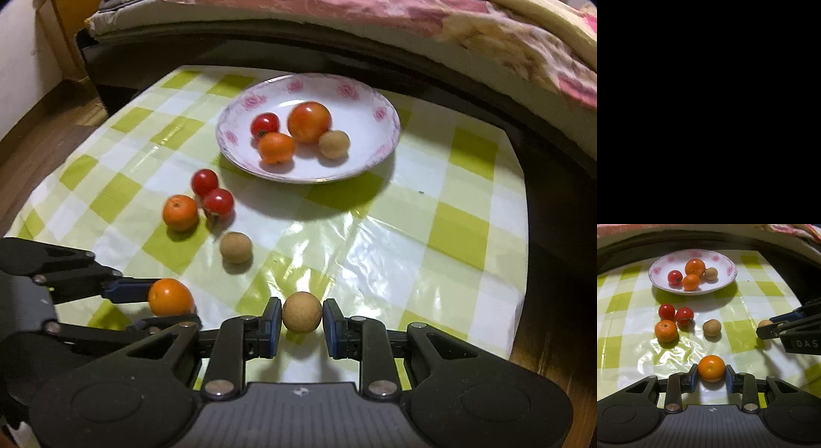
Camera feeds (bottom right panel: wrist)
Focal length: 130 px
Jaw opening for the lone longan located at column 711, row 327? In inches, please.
roughly 1.1 in

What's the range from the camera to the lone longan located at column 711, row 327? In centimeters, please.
roughly 18.6 cm

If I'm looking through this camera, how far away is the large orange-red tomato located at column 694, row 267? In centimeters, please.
roughly 23.3 cm

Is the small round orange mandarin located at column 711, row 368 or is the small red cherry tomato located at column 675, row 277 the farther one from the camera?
the small red cherry tomato

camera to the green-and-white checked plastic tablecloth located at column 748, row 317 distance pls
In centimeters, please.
roughly 22.8 cm

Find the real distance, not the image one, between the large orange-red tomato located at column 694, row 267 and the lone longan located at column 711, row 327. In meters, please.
roughly 0.137 m

